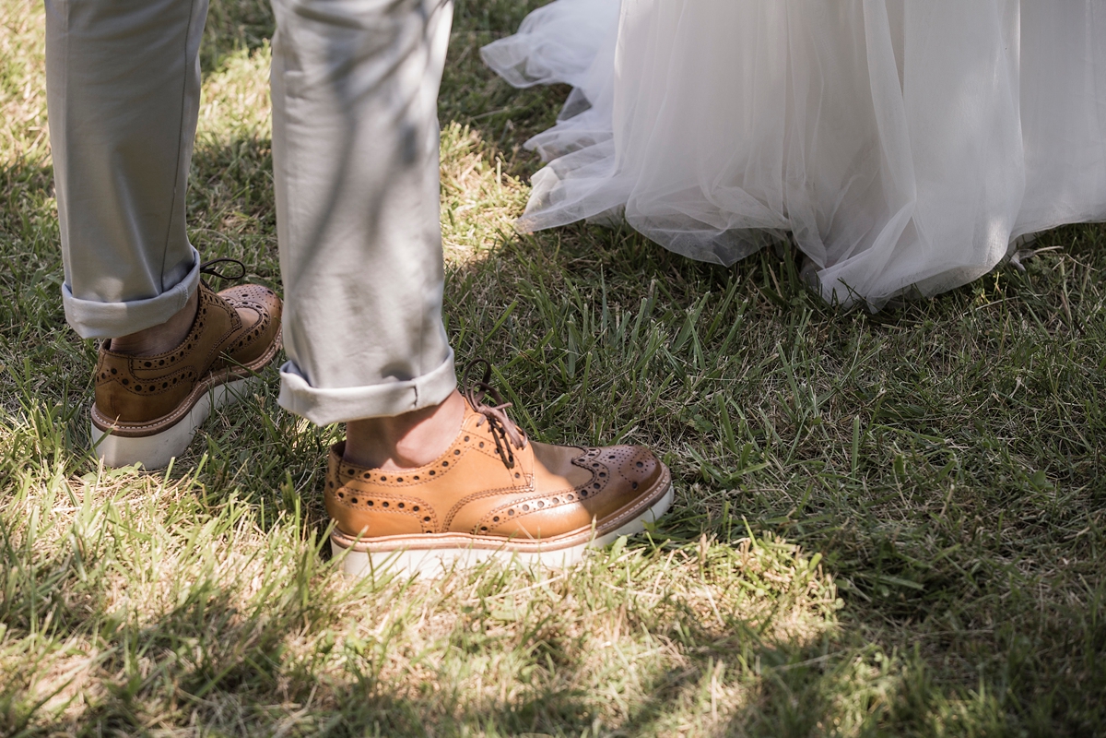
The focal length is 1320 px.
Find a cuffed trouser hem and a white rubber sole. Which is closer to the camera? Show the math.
Cuffed trouser hem: pixel (365, 396), depth ≈ 104.7 cm
White rubber sole: pixel (476, 556), depth ≈ 117.4 cm
Comparison: 104.7 < 117.4
Closer to the camera: cuffed trouser hem
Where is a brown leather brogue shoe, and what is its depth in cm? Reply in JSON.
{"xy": [490, 499], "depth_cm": 116.2}
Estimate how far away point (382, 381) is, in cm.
105.5
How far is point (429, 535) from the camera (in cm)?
115.6
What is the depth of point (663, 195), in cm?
157.1
